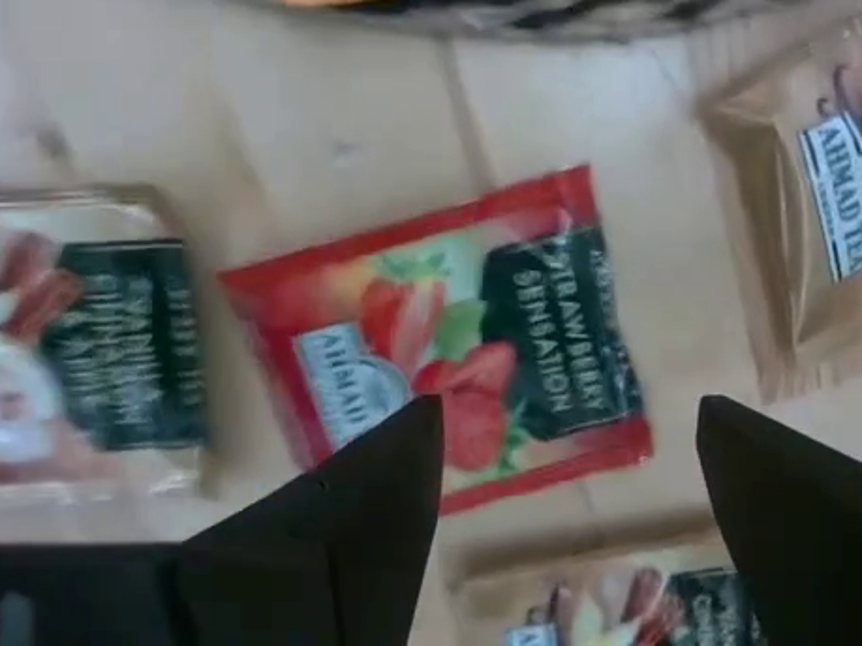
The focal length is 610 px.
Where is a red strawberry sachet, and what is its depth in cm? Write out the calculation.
Position in the image: (451, 305)
Edges: (281, 404), (614, 312)
Size in the image = sqrt((614 - 281)^2 + (404 - 312)^2) = 345 px
True size ≈ 7.2 cm
Depth = focal length * true size / size in the image = 610 * 7.2 / 345 = 12.7 cm
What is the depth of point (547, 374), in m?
0.129
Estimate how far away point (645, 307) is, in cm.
12.8
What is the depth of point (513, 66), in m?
0.115
